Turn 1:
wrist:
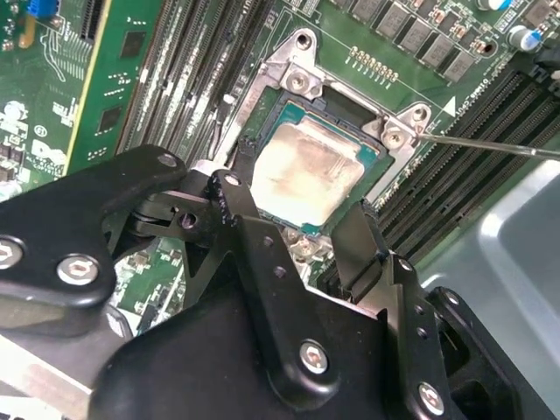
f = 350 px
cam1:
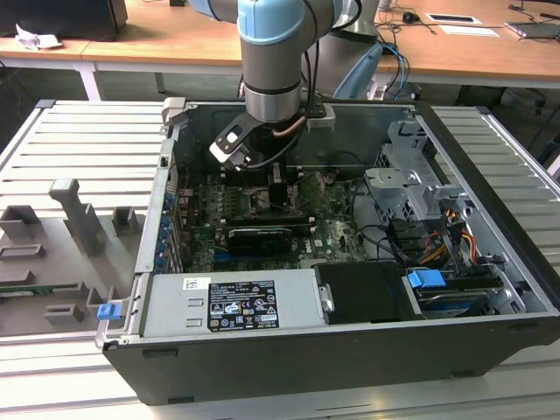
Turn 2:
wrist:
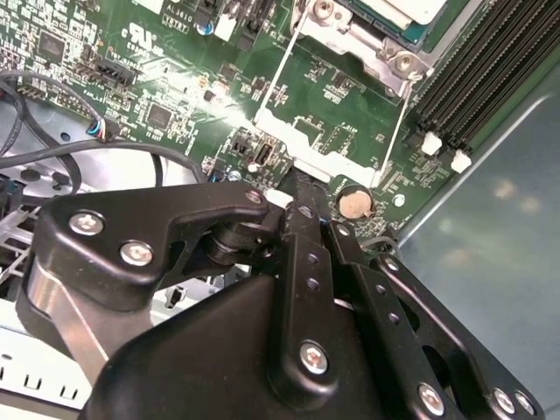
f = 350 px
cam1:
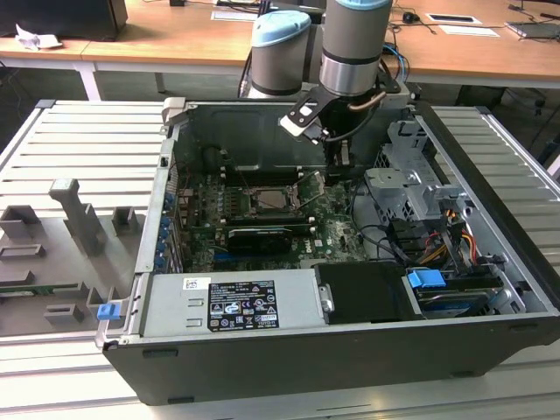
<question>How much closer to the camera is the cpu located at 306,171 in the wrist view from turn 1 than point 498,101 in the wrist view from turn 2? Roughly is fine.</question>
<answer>3 cm.</answer>
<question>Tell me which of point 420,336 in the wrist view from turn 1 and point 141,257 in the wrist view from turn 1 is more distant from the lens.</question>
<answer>Point 141,257 in the wrist view from turn 1.</answer>
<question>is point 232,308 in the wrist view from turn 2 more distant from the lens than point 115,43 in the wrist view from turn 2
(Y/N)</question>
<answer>N.</answer>
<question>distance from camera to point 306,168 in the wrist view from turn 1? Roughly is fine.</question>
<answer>Around 15 cm.</answer>
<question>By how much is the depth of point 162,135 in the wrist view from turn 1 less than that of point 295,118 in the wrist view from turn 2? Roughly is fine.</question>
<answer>4 cm.</answer>
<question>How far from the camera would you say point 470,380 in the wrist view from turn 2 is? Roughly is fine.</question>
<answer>Around 9 cm.</answer>
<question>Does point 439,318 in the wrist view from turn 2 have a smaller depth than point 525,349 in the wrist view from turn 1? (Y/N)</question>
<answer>Y.</answer>
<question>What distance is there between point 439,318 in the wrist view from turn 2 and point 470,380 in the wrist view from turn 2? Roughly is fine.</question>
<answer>Around 2 cm.</answer>
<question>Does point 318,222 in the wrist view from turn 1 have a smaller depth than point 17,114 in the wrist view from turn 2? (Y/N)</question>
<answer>Y.</answer>
